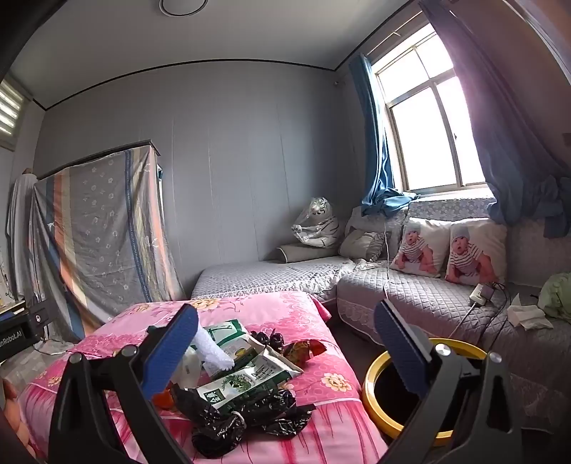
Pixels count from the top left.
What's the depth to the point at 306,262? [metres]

2.00

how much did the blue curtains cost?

Can't tell from the photo

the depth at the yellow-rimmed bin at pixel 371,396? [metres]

0.27

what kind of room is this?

A living room or sitting area

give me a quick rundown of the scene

A table with a pink floral cover holds a pile of mixed items, including crumpled black plastic and green-and-white packaging. Behind it are grey quilted seats with printed pillows, next to a bright window with blue curtains. A black bin with a yellow rim stands on the floor to the right of the table.

